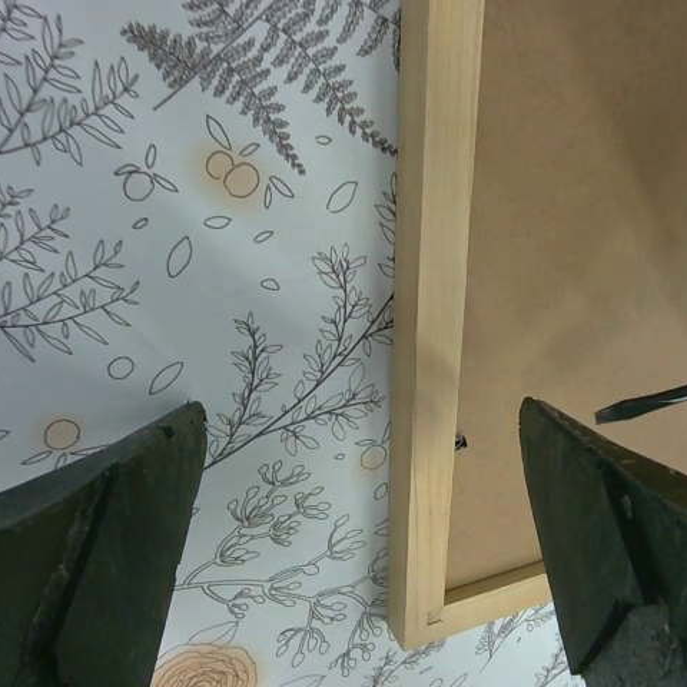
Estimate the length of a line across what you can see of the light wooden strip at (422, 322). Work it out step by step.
Real size ≈ 1.9 cm
Edges: (394, 321), (461, 324)
Apparent size = sqrt((461 - 394)^2 + (324 - 321)^2) = 67 px
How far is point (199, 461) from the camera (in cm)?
14.2
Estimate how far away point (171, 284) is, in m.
0.14
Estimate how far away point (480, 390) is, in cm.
17.9
